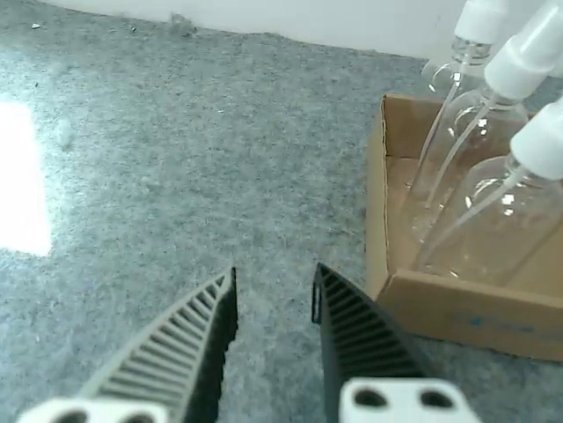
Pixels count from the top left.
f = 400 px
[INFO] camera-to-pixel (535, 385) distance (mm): 204
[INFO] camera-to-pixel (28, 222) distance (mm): 259
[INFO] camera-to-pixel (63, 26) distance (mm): 438
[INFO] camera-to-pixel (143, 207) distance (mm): 271
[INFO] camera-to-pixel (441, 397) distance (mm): 75
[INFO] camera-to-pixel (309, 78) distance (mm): 389
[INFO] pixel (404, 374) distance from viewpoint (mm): 83
